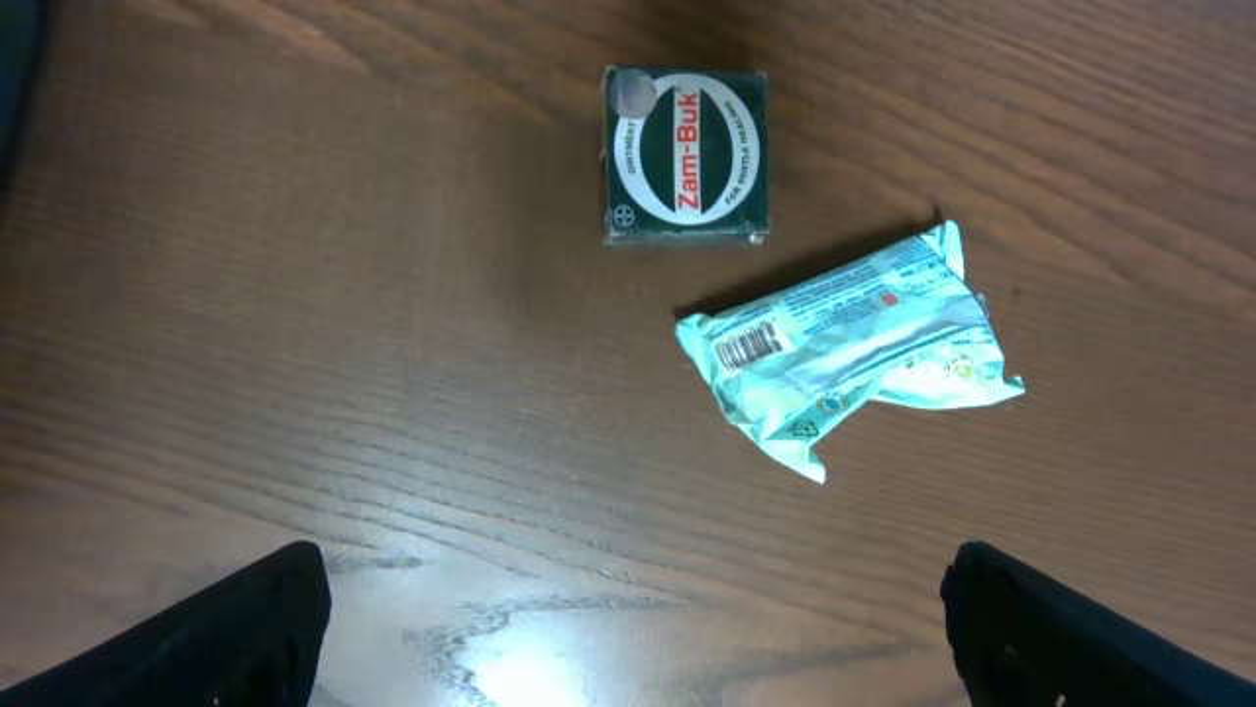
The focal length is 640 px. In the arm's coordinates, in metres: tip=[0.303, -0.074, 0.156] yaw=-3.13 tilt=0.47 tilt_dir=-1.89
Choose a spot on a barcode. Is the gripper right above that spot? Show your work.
Barcode: at (756, 342)
Where the gripper would land: (563, 433)
Offset right in the picture ≈ 0.071 m
Offset up in the picture ≈ 0.037 m
Picture right, in the arm's axes = (cos(yaw), sin(yaw)) = (cos(-3.13), sin(-3.13)) = (-1.000, -0.012)
Picture up, in the arm's axes = (-sin(yaw), cos(yaw)) = (0.012, -1.000)
Move = offset right × picture right + offset up × picture up = 0.071 × (-1.000, -0.012) + 0.037 × (0.012, -1.000) = (-0.071, -0.038) m
New position = tip + move = (0.303, -0.074) + (-0.071, -0.038) = (0.232, -0.112) m
Length of the move = √((-0.071)² + (-0.038)²) = 0.081 m
Lined up (within 0.02 m)? 0.081 ≥ 0.02, so no
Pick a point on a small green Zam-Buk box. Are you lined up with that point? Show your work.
Small green Zam-Buk box: at (687, 116)
Where the gripper would land: (563, 433)
Offset right in the picture ≈ 0.043 m
Offset up in the picture ≈ 0.121 m
Picture right, in the arm's axes = (cos(yaw), sin(yaw)) = (cos(-3.13), sin(-3.13)) = (-1.000, -0.012)
Picture up, in the arm's axes = (-sin(yaw), cos(yaw)) = (0.012, -1.000)
Move = offset right × picture right + offset up × picture up = 0.043 × (-1.000, -0.012) + 0.121 × (0.012, -1.000) = (-0.042, -0.122) m
New position = tip + move = (0.303, -0.074) + (-0.042, -0.122) = (0.261, -0.196) m
Length of the move = √((-0.042)² + (-0.122)²) = 0.129 m
Lined up (within 0.02 m)? 0.129 ≥ 0.02, so no
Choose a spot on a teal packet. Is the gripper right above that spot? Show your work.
Teal packet: at (874, 332)
Where the gripper would land: (563, 433)
Offset right in the picture ≈ 0.114 m
Offset up in the picture ≈ 0.041 m
Picture right, in the arm's axes = (cos(yaw), sin(yaw)) = (cos(-3.13), sin(-3.13)) = (-1.000, -0.012)
Picture up, in the arm's axes = (-sin(yaw), cos(yaw)) = (0.012, -1.000)
Move = offset right × picture right + offset up × picture up = 0.114 × (-1.000, -0.012) + 0.041 × (0.012, -1.000) = (-0.114, -0.042) m
New position = tip + move = (0.303, -0.074) + (-0.114, -0.042) = (0.189, -0.116) m
Length of the move = √((-0.114)² + (-0.042)²) = 0.121 m
Lined up (within 0.02 m)? 0.121 ≥ 0.02, so no
